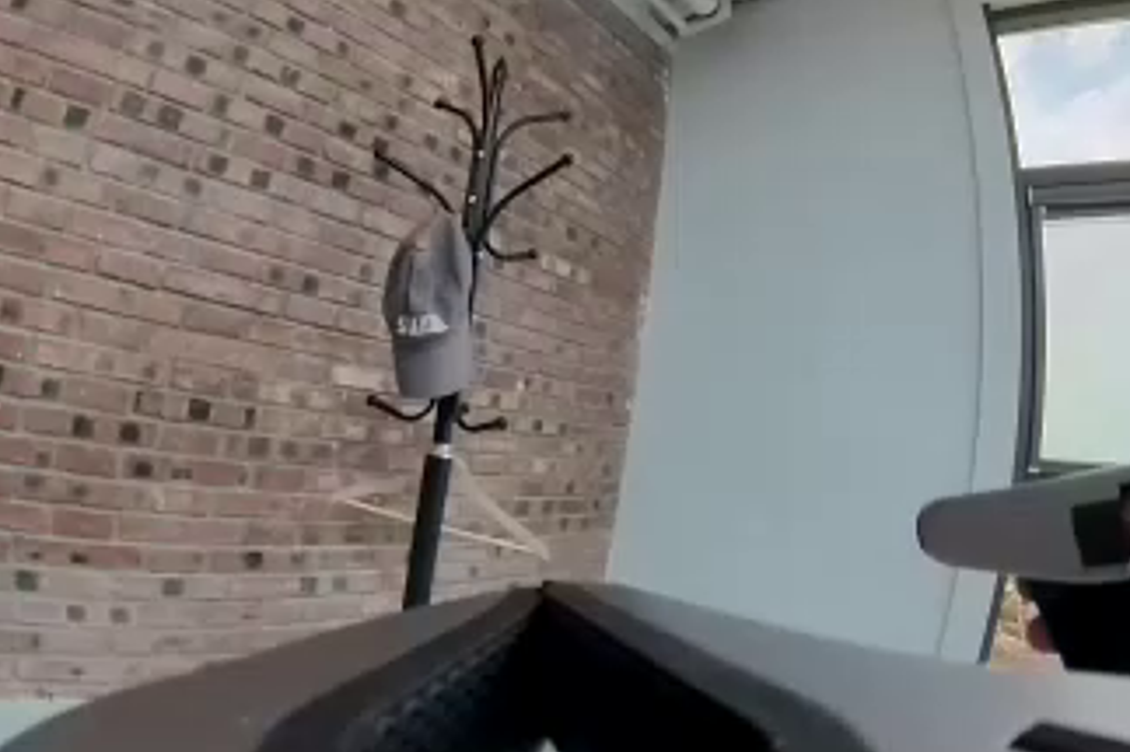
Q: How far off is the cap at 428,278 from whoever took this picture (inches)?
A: 33.5 in or so.
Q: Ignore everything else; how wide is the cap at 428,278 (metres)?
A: It's about 0.146 m across.
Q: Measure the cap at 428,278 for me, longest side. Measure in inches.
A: Around 11.3 in long.
